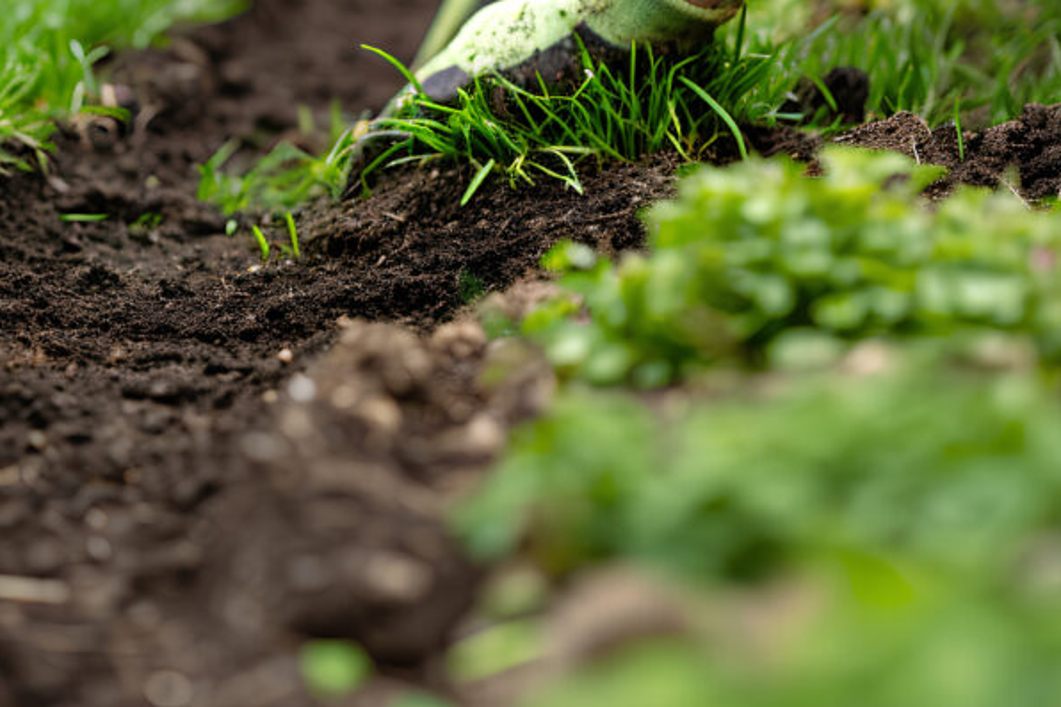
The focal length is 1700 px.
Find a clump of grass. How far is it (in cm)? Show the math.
Position in the image: (584, 118)
Opposite edges: (355, 152), (782, 89)
Span in pixels = sqrt((782 - 355)^2 + (152 - 89)^2) = 432 px
Physical span: about 21.7 cm
Depth = focal length * physical span / span in pixels = 1700 * 21.7 / 432 = 85.4 cm
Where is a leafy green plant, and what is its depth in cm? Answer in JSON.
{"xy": [860, 275], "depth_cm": 58.1}
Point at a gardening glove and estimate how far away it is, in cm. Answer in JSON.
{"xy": [550, 41], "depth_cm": 85.1}
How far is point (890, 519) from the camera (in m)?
0.473
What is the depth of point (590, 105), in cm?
85.2
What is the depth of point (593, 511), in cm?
50.4
